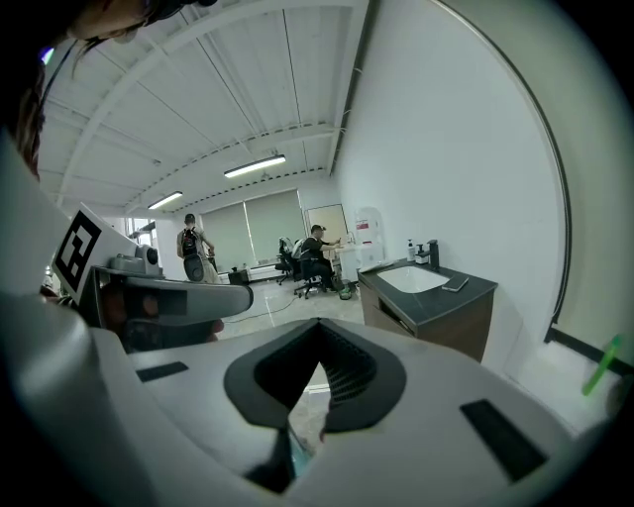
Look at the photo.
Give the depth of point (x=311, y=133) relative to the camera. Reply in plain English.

Point (x=311, y=133) appears at a camera distance of 208.8 cm.

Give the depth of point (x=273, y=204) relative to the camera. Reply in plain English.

Point (x=273, y=204) appears at a camera distance of 402.4 cm.

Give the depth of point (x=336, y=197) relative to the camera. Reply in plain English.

Point (x=336, y=197) appears at a camera distance of 390.3 cm.

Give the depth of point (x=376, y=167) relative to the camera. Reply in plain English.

Point (x=376, y=167) appears at a camera distance of 142.3 cm.

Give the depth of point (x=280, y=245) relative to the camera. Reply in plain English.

Point (x=280, y=245) appears at a camera distance of 283.2 cm.

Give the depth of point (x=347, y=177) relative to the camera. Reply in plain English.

Point (x=347, y=177) appears at a camera distance of 264.3 cm.

